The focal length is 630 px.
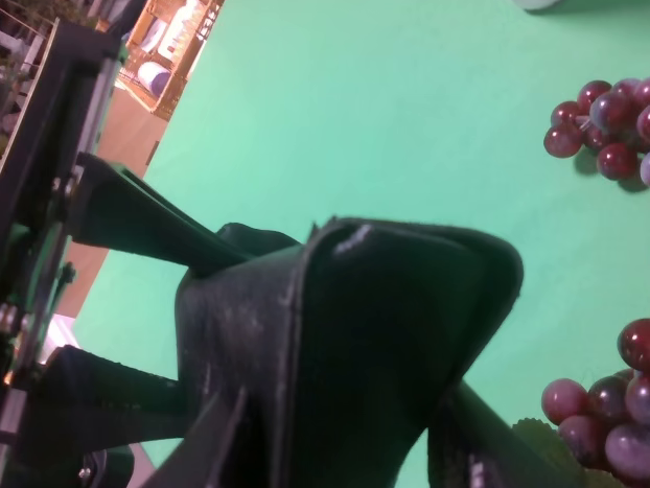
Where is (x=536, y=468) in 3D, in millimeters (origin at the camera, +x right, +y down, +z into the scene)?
(26, 27, 77)

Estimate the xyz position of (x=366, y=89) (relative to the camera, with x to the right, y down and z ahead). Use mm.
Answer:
(32, -120, 490)

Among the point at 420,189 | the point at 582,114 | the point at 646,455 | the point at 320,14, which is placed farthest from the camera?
the point at 320,14

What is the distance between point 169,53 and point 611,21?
1.003 metres

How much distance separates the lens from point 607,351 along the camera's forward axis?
0.940ft

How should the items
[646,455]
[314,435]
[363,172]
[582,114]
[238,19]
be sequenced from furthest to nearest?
[238,19] > [363,172] > [582,114] > [646,455] > [314,435]

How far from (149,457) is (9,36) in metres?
2.866

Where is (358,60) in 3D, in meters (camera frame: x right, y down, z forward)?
(0.027, -0.149, 0.512)

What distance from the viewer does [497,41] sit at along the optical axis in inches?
16.06

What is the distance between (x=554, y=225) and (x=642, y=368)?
12.5cm

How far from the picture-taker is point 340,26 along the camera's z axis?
550 mm

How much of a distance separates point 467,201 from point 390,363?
0.302 metres

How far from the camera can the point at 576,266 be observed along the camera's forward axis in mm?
312

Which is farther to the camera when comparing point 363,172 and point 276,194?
point 276,194

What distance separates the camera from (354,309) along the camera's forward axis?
0.270 feet

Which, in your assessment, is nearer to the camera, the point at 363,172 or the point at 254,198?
the point at 363,172

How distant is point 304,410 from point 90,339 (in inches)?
25.68

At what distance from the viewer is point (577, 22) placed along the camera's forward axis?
1.205 ft

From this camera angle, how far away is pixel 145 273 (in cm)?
64.4

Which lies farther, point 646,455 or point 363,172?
point 363,172

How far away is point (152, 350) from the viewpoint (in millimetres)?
580

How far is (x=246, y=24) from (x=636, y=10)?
1.462 feet

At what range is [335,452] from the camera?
0.089m
